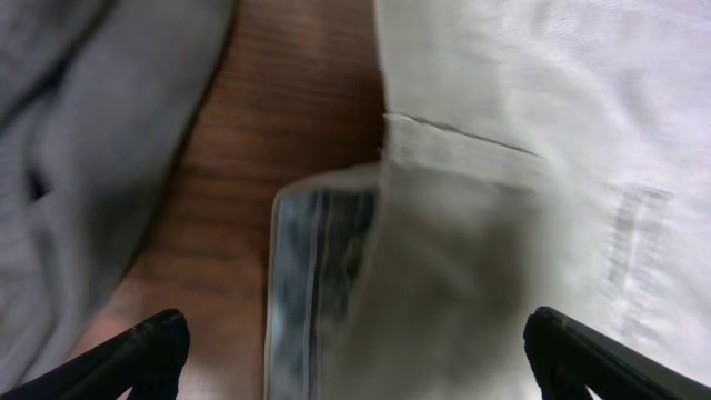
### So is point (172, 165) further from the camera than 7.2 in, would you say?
no

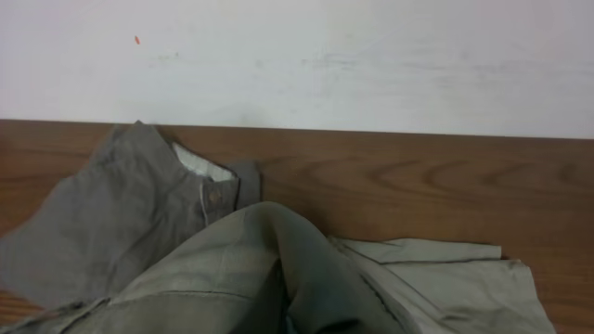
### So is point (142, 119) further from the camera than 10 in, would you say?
yes

